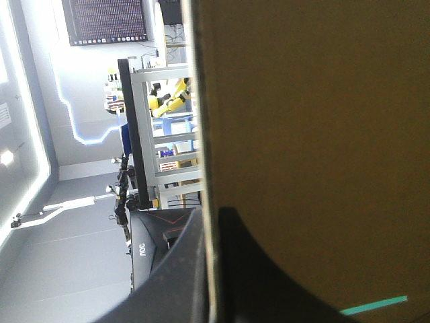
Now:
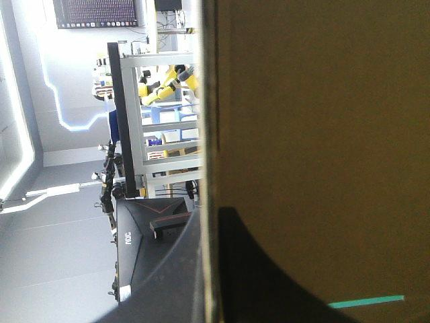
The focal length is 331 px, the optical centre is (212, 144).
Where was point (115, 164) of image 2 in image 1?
[128, 176]
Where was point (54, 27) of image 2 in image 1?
[66, 45]
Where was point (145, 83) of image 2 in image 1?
[155, 95]
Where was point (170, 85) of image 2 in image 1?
[180, 96]
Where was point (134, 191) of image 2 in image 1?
[147, 202]
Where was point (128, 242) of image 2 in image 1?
[142, 253]
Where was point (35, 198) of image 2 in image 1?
[52, 212]
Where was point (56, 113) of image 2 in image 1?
[70, 128]
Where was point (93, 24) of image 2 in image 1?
[104, 40]
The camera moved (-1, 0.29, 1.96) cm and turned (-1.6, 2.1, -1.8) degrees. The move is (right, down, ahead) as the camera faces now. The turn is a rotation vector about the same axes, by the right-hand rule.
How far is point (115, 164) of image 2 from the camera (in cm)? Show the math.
Same point in image 1: (128, 176)
Lens distortion: small
Without the rotation = (128, 176) rotated by (1.6, -2.1, 1.8) degrees = (114, 164)
Parallax in x = 114 - 115 = -1 px, too small to triangulate
Estimated depth ≈ 215.1 cm
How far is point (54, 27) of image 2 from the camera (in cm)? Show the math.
Same point in image 1: (66, 45)
Lens distortion: small
Without the rotation = (66, 45) rotated by (1.6, -2.1, 1.8) degrees = (53, 28)
Parallax in x = 53 - 54 = -1 px, too small to triangulate
Estimated depth ≈ 510.7 cm
